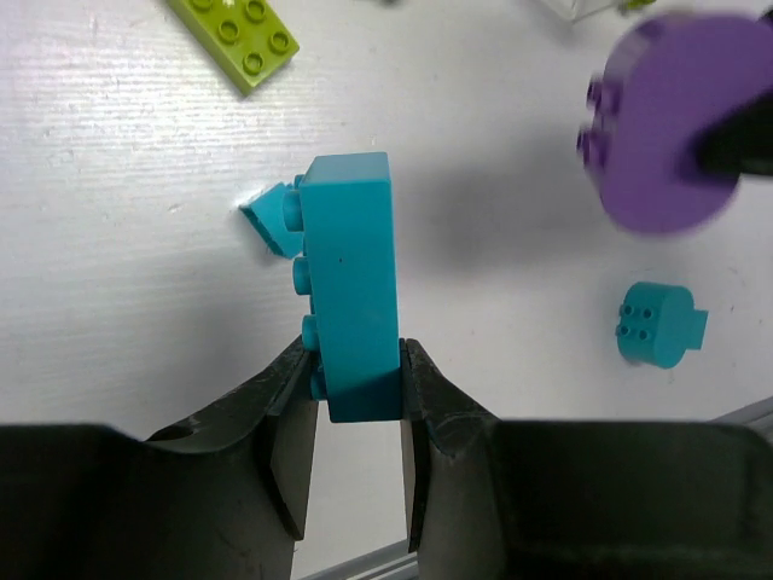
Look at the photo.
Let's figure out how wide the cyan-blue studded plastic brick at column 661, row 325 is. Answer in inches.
2.6 inches.
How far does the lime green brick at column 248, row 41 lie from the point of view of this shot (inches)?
8.4 inches.
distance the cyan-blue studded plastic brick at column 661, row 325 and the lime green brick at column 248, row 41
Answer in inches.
12.9 inches.
